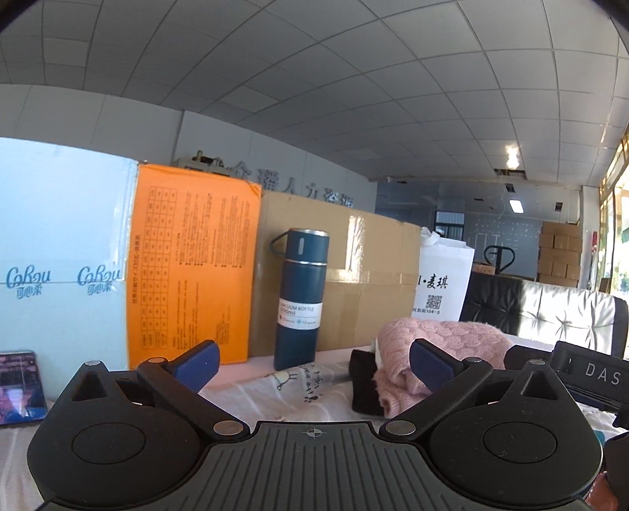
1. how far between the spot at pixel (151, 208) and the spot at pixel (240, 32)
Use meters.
2.463
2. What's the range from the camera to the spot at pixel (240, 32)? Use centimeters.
181.4
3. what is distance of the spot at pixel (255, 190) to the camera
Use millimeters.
439
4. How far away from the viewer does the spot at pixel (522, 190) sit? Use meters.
4.374
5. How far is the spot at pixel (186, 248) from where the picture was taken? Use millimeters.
388
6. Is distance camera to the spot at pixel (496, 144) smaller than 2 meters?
No.
